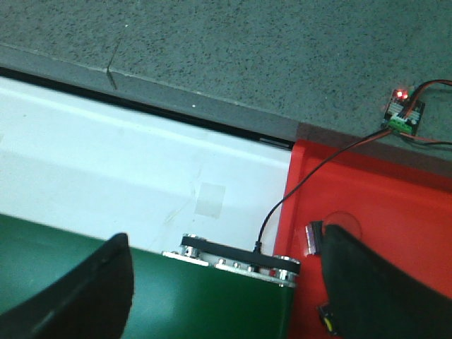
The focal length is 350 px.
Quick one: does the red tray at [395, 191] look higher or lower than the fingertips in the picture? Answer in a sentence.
The red tray at [395, 191] is higher in the picture.
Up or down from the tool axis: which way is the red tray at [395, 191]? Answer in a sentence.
For pointing at the red tray at [395, 191], the required vertical shift in gripper coordinates is down.
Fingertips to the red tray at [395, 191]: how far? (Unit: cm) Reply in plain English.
Straight-line range from the fingertips to the red tray at [395, 191]: 37.7 cm.
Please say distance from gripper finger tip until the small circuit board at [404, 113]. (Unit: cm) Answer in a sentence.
The small circuit board at [404, 113] is located 30.2 cm from the end effector's fingertips.
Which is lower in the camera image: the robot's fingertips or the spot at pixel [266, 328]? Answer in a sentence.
The spot at pixel [266, 328] is lower in the camera image.
